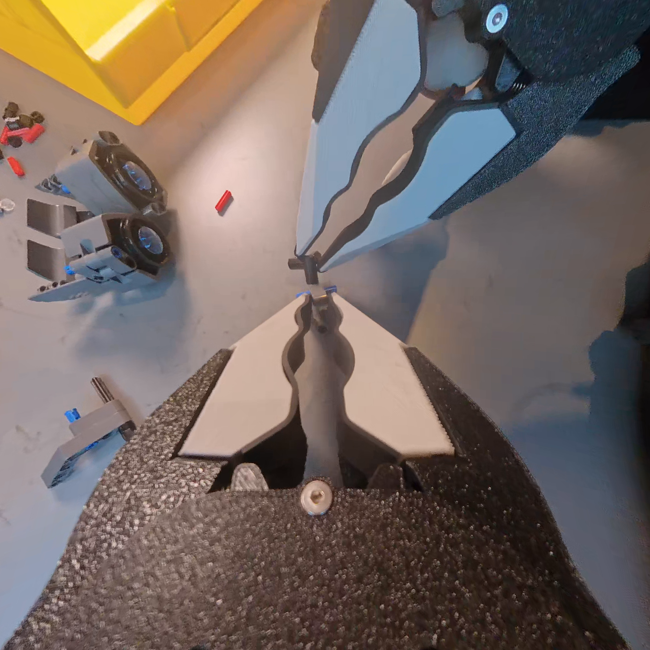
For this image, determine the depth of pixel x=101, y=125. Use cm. roughly 20.9 centimeters
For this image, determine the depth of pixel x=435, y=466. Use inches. roughly 2.4 inches
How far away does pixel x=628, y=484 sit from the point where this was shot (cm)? roughly 14.5 centimeters
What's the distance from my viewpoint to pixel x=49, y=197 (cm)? roughly 19.5 centimeters
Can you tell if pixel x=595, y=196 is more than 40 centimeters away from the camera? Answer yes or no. no
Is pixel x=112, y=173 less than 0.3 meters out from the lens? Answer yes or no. yes
